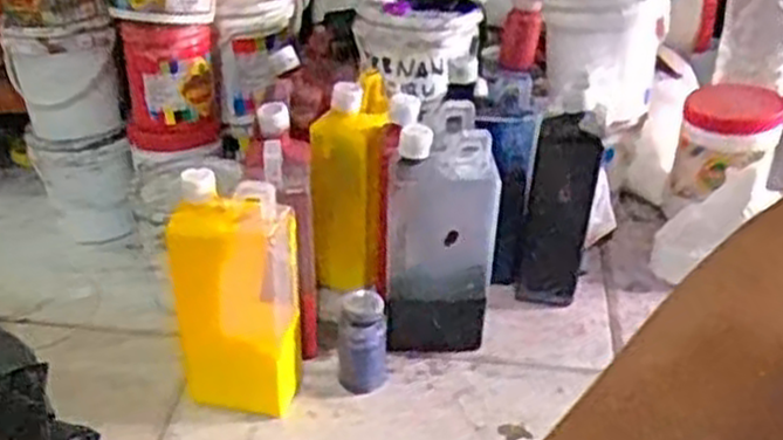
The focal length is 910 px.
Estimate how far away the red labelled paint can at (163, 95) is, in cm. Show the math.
Opposite edges: (169, 24), (170, 154)
Actual span ≈ 13.9 cm
Span in pixels = √((170 - 169)² + (154 - 24)²) = 130 px
Distance from the camera = focal length × actual span / span in pixels = 910 × 13.9 / 130 = 97.3 cm
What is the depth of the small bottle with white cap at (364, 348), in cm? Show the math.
Opposite edges: (361, 289), (361, 394)
Actual span ≈ 9.5 cm
Span in pixels = 394 - 289 = 105 px
Distance from the camera = focal length × actual span / span in pixels = 910 × 9.5 / 105 = 82.3 cm
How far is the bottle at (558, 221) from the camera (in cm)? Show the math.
Opposite edges: (577, 114), (543, 305)
Actual span ≈ 19.4 cm
Span in pixels = √((577 - 543)² + (305 - 114)²) = 194 px
Distance from the camera = focal length × actual span / span in pixels = 910 × 19.4 / 194 = 91.0 cm
